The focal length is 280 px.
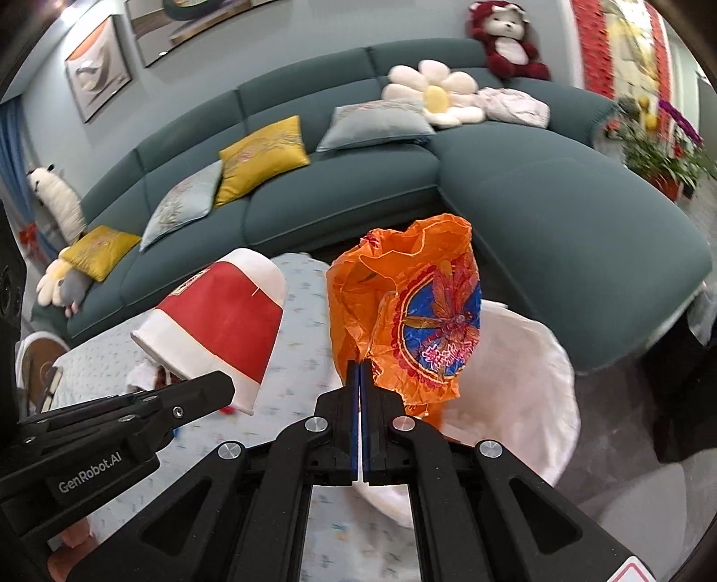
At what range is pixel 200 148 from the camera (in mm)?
1132

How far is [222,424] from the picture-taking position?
0.300 m

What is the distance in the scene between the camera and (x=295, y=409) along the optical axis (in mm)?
296

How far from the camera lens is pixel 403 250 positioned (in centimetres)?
13.2

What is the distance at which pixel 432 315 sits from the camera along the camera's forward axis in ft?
0.455

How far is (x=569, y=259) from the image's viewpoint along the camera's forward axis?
1.299ft

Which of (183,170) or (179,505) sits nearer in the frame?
(179,505)

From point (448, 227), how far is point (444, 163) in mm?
826

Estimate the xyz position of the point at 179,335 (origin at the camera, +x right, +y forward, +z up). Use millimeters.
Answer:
(-90, 116, -17)

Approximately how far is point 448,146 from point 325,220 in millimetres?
511

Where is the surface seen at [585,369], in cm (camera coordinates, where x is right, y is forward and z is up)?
(37.9, 34.3, -11.5)

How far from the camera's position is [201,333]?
0.126 meters

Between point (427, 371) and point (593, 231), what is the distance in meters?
0.543

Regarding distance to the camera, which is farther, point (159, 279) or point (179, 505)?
point (159, 279)

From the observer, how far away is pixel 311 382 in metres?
0.317

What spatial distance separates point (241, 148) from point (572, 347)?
133.2cm

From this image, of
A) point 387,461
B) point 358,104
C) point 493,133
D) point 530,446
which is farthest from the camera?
point 358,104

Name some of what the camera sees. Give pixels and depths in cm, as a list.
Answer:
- teal sectional sofa (537, 202): 50.1 cm
- cup (219, 326): 13.5 cm
- white-lined trash bin (528, 380): 27.5 cm
- crumpled orange snack wrapper (413, 313): 13.5 cm
